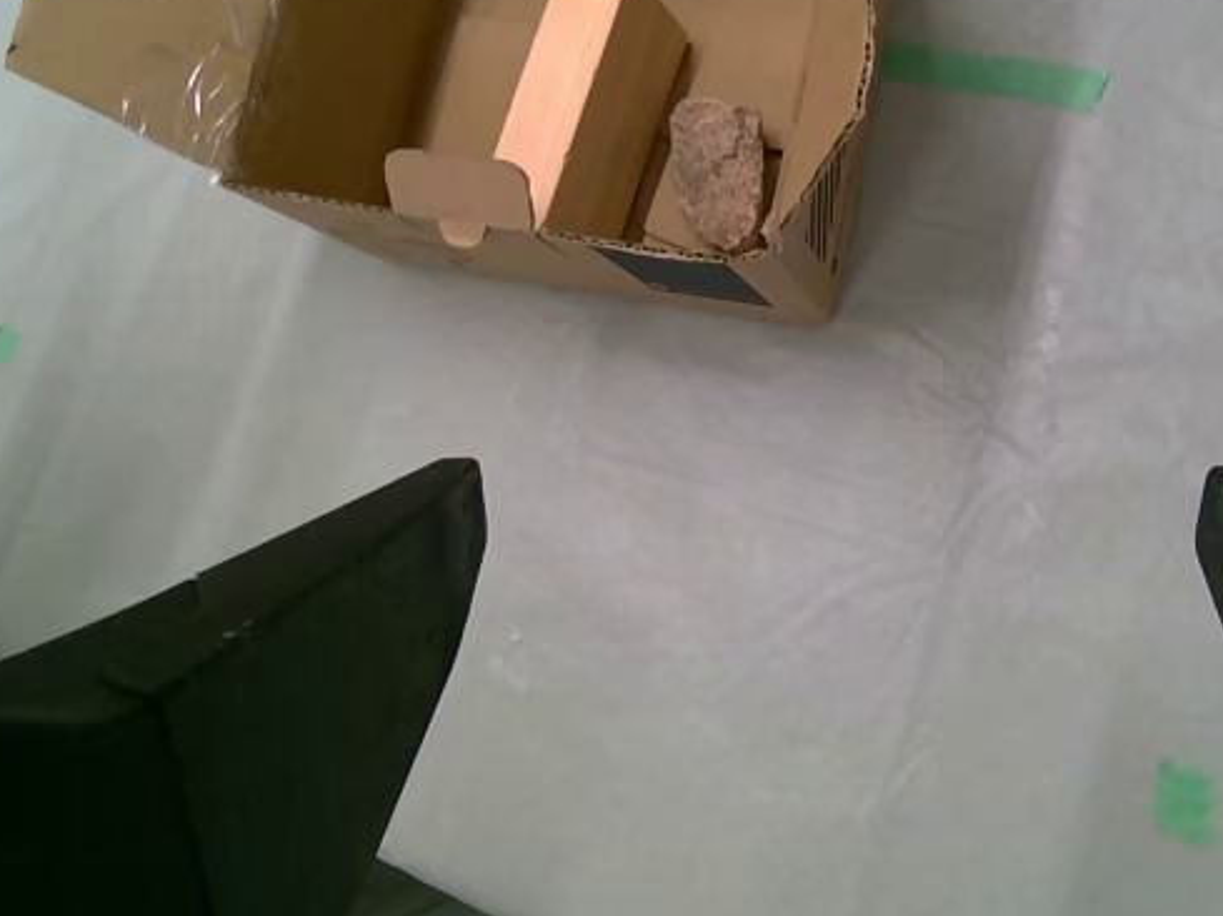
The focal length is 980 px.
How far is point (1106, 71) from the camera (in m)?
0.401
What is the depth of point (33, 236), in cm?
54.3
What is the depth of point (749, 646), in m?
0.386
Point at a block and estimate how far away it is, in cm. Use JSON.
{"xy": [606, 48], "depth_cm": 38.9}
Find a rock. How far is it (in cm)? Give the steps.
Pixel: (719, 141)
Endpoints: (676, 176), (764, 176)
Span in the image = 764 - 676 = 88 px
True span ≈ 3.8 cm
Depth = focal length × true span / span in the image = 980 × 3.8 / 88 = 42.3 cm
